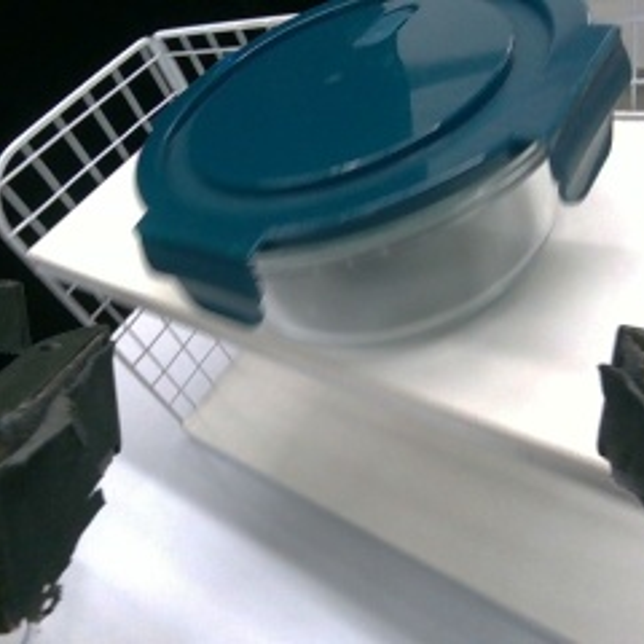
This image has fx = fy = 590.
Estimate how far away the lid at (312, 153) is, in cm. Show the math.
Real span ≈ 14.3 cm
Edge pixels: (144, 218), (618, 37)
Span in the image = √((618 − 144)² + (218 − 37)²) = 507 px
Depth = focal length × real span / span in the image = 590 × 14.3 / 507 = 16.6 cm
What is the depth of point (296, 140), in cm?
17.6
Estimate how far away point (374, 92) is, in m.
0.179
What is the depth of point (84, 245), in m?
0.297
